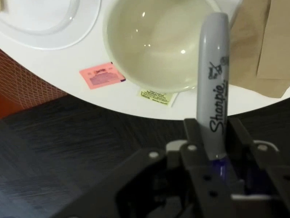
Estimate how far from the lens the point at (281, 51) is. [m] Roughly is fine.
Roughly 0.32 m.
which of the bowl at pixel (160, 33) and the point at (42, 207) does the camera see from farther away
The point at (42, 207).
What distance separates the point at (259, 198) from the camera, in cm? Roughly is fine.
Roughly 9 cm.
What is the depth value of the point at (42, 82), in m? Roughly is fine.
Roughly 0.81 m.
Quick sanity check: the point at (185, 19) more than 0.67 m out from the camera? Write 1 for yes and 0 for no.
0
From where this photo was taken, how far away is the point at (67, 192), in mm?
Roughly 2073 mm.
